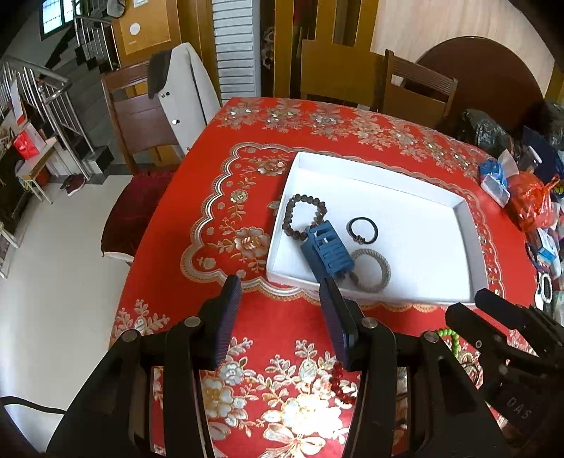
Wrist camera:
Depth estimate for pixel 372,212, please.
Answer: 30.7 centimetres
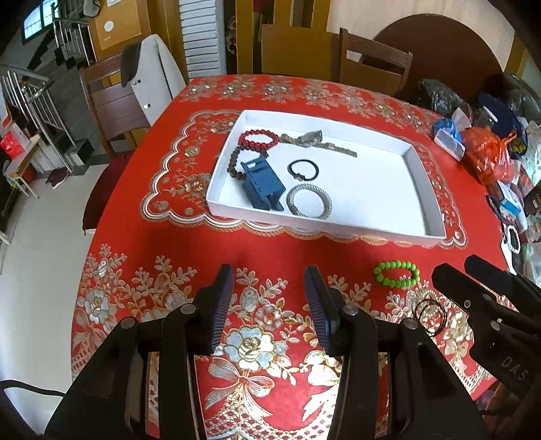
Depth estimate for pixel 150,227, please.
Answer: 24.7 centimetres
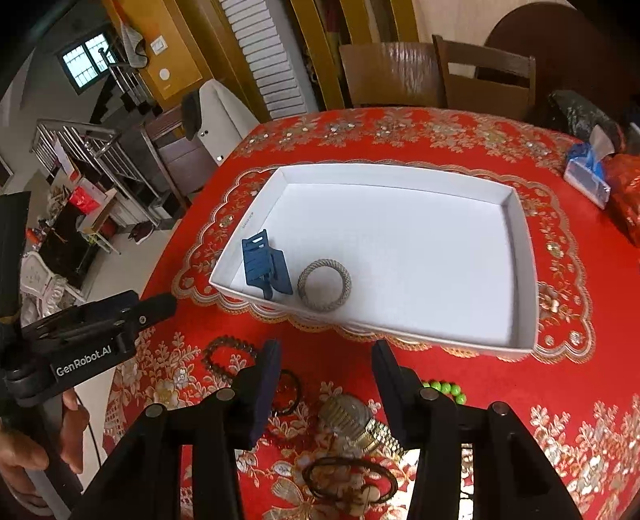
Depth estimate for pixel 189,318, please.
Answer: 28.1 centimetres
